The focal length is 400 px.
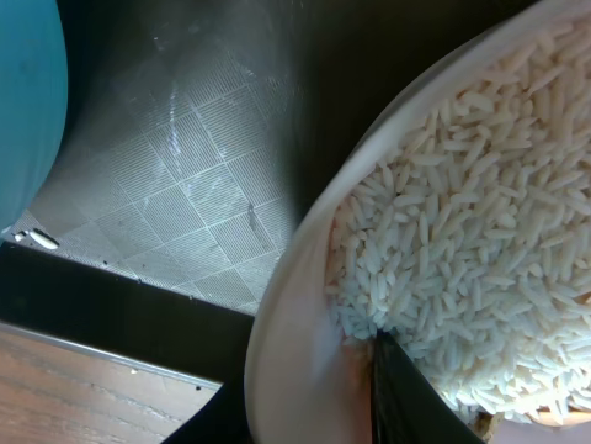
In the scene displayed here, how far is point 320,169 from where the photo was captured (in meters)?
0.09

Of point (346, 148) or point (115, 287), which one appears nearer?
point (346, 148)

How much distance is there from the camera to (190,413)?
0.14m

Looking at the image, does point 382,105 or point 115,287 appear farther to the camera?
point 115,287

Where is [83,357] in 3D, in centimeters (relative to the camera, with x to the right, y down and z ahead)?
(-6.5, 4.2, 12.8)

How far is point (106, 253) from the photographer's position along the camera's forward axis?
107mm

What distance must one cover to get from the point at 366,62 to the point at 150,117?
4.7cm

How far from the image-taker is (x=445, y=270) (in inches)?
3.43

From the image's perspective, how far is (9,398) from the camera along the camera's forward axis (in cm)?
14.2

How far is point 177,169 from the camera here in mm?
93

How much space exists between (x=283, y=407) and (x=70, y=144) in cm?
7.3

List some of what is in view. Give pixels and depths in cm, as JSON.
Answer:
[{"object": "white bowl", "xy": [289, 333], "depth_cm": 8.0}, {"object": "rice", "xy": [523, 196], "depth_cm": 8.0}]

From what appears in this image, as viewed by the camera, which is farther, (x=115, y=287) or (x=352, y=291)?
(x=115, y=287)

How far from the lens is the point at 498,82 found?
75mm

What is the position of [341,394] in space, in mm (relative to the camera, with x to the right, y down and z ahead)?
(11, 39, 91)

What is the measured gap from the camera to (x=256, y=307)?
4.40 inches

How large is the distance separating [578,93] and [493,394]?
0.07 metres

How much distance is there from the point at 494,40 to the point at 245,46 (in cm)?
4.6
